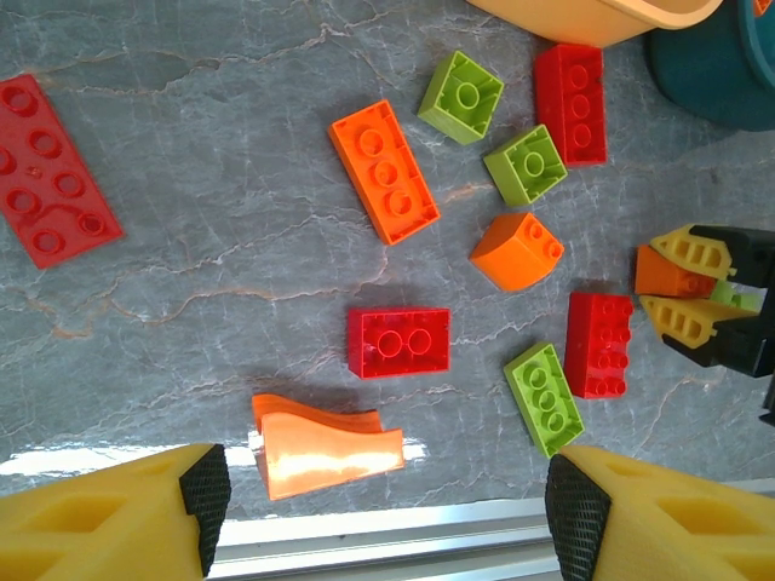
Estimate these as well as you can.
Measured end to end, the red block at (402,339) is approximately 5.1 cm.
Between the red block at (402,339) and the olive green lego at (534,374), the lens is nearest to the red block.
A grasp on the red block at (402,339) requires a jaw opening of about 3.3 cm.
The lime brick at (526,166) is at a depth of 26.4 cm.
